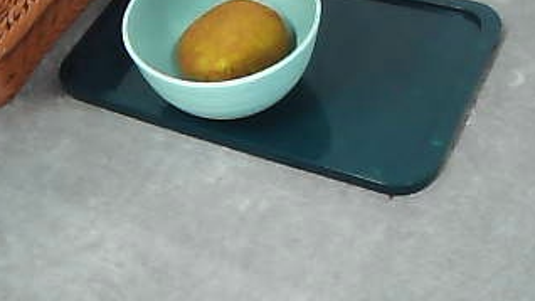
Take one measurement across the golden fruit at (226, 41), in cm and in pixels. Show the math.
Physical size ≈ 7.1 cm
Opposite edges: (176, 58), (285, 22)
Size in the image = √((285 − 176)² + (58 − 22)²) = 115 px
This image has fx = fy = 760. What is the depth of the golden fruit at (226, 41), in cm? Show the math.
Distance = focal length × physical size ÷ size in the image = 760 × 7.1 ÷ 115 = 46.9 cm
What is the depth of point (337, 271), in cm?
41.5
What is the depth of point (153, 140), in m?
0.487
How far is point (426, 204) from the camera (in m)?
0.432
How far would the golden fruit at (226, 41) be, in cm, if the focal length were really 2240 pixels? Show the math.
Distance = focal length × physical size ÷ size in the image = 2240 × 7.1 ÷ 115 = 138.3 cm
